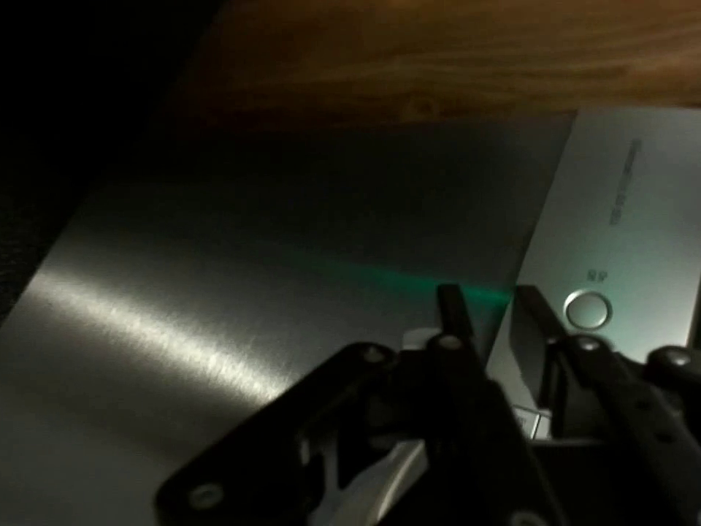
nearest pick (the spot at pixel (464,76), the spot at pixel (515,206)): the spot at pixel (515,206)
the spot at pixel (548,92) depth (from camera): 38.1 centimetres
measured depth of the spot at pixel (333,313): 38.5 centimetres
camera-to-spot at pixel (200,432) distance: 39.8 centimetres
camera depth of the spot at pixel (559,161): 33.7 centimetres
